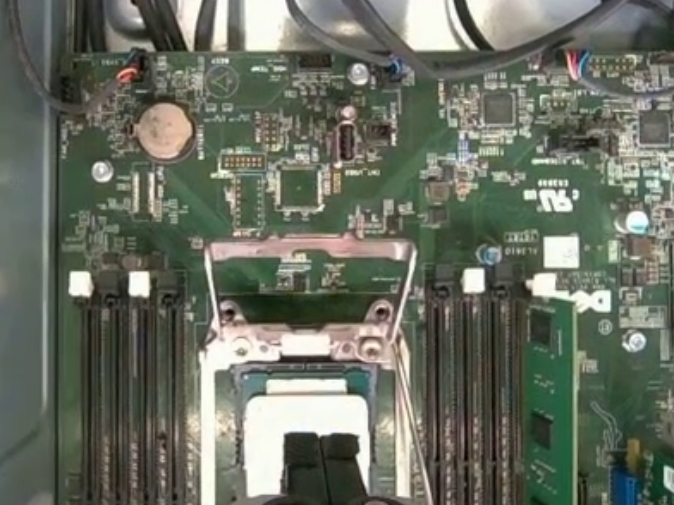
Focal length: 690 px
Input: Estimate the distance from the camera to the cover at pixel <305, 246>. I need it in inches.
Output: 9.7 inches.
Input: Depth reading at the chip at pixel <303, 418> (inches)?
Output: 9.6 inches.
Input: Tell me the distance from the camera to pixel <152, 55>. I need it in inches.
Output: 9.6 inches.
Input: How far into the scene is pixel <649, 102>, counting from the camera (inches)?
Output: 10.2 inches.
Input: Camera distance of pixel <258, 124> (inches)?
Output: 9.7 inches.
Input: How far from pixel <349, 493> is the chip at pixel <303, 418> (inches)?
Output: 4.6 inches.
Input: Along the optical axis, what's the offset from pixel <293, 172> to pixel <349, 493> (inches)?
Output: -4.8 inches.
